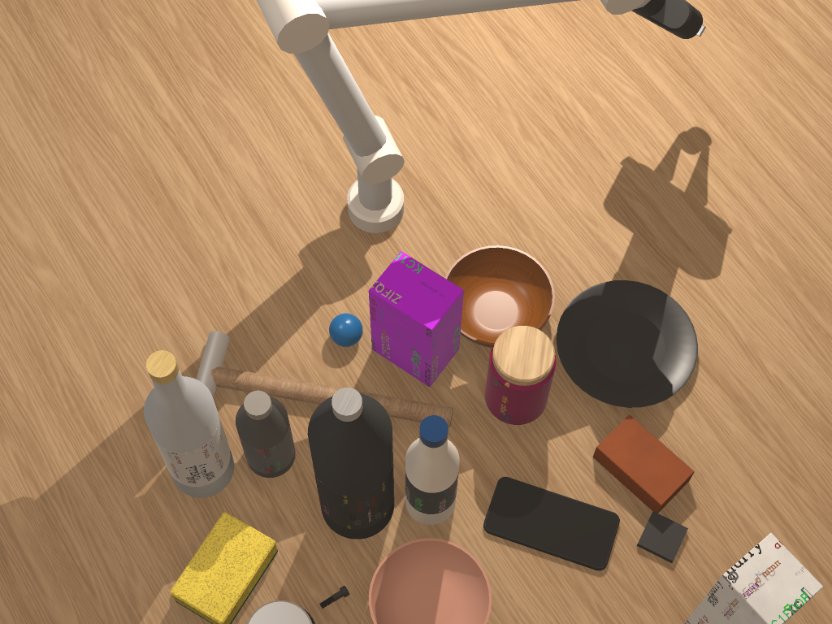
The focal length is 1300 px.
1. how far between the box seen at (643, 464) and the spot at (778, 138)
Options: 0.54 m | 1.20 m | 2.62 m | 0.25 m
0.54 m
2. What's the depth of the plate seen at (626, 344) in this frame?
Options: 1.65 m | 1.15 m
1.65 m
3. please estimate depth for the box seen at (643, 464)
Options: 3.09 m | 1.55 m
1.55 m
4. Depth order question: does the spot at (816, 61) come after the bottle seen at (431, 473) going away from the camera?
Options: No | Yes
Yes
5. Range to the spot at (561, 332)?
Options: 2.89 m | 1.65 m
1.65 m
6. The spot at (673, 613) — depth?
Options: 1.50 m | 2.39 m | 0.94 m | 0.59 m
1.50 m
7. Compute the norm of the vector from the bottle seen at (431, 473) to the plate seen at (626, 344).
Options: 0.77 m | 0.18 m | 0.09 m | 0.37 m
0.37 m
